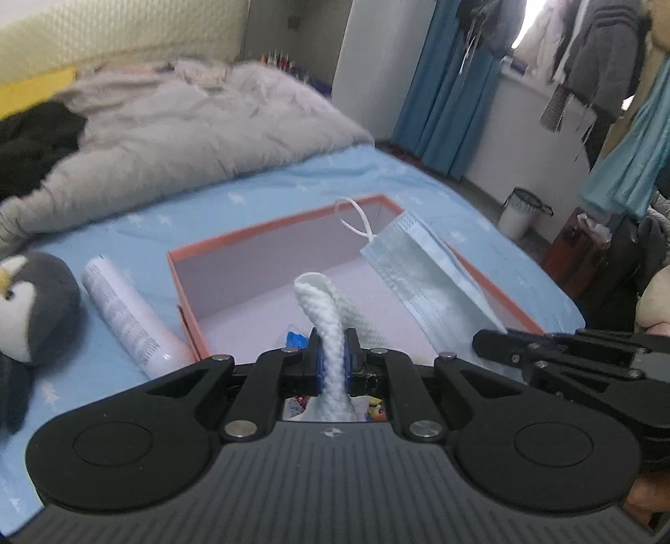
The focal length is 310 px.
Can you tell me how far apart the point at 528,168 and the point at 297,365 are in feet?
7.185

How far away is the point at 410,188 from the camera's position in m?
0.721

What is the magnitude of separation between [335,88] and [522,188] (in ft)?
4.523

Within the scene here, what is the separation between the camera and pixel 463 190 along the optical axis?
2.088 meters

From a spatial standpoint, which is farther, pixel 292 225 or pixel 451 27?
pixel 451 27

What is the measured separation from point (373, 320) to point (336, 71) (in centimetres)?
163.1

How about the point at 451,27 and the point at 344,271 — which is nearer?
the point at 344,271

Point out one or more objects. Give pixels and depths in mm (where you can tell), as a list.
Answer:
- penguin plush (32, 306)
- bed (293, 184): 617 mm
- open box (268, 268): 383 mm
- white cloth (323, 318): 132 mm
- white tube (126, 314): 285 mm

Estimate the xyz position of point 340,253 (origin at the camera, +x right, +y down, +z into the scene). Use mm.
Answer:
(9, -14, 454)

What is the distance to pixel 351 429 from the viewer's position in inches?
2.38

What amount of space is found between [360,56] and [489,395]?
194.3cm

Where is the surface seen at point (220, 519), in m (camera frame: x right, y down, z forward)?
(-0.018, 0.040, 0.034)

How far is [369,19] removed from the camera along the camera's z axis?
4.532ft

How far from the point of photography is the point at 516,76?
1509mm

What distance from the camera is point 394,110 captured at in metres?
2.084

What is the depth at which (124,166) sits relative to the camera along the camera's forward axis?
1.395 feet

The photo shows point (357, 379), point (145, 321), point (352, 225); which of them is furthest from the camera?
point (352, 225)

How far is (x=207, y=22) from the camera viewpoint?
1222mm
